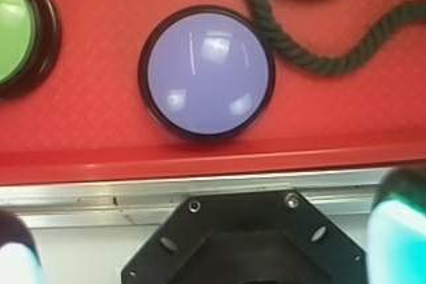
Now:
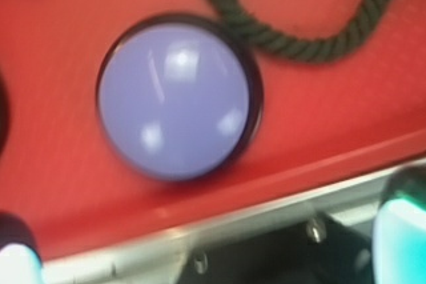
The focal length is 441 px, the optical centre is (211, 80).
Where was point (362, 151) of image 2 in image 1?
[337, 151]
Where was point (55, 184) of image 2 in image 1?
[82, 121]
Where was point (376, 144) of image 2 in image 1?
[348, 148]
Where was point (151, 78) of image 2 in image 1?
[194, 52]
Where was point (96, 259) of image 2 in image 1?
[102, 188]
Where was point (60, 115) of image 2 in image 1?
[102, 65]
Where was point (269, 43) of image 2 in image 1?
[288, 50]
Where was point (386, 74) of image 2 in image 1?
[368, 97]
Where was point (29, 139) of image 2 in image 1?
[70, 79]
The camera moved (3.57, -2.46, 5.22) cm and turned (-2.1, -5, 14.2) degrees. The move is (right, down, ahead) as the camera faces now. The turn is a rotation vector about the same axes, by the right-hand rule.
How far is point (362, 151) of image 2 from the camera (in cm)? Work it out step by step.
Match in image 1: (337, 151)
Lens distortion: small
With the camera's turn undone = (337, 151) rotated by (2.1, 5, -14.2) degrees = (391, 98)
Shift in y = 98 - 151 = -53 px
Pixels from centre = 98 - 80 = 18 px
Depth = (focal length · move down - pixels from centre · move ahead) / shift = (441 · (-2.46) - 18 · 5.22) / (-53) = (-1084.86 - 93.96) / (-53) = -1178.82 / (-53) = 22.2 cm
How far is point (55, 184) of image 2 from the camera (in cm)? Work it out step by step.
Match in image 1: (82, 121)
Lens distortion: small
With the camera's turn undone = (82, 121) rotated by (2.1, 5, -14.2) degrees = (134, 129)
Shift in x = 134 - 55 = 79 px
Pixels from centre = 134 - 211 = -77 px
Depth = (focal length · move right - pixels from centre · move ahead) / shift = (441 · 3.57 - (-77) · 5.22) / 79 = (1574.37 - (-401.94)) / 79 = 1976.31 / 79 = 25.0 cm
